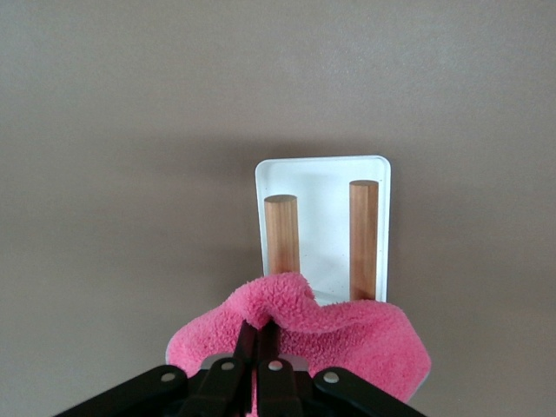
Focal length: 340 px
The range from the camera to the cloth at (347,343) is 157 millimetres.
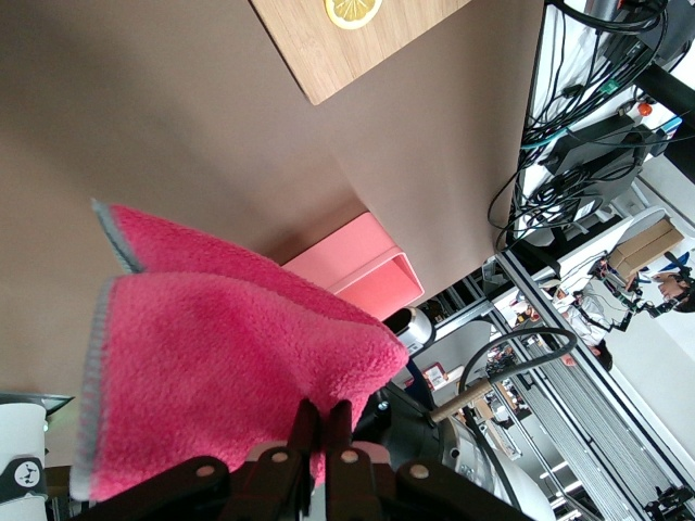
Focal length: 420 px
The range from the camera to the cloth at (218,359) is 162 millimetres.
